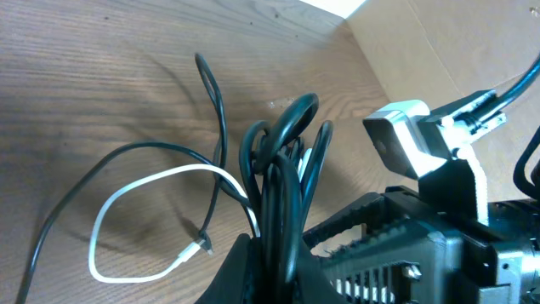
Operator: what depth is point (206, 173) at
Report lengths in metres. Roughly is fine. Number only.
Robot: 0.33
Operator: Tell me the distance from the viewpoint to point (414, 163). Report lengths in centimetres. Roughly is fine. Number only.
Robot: 15
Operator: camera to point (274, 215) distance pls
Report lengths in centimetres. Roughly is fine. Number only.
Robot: 8
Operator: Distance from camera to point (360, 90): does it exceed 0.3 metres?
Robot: Yes.
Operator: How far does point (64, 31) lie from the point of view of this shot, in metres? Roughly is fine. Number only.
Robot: 0.29
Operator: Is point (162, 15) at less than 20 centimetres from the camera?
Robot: No.
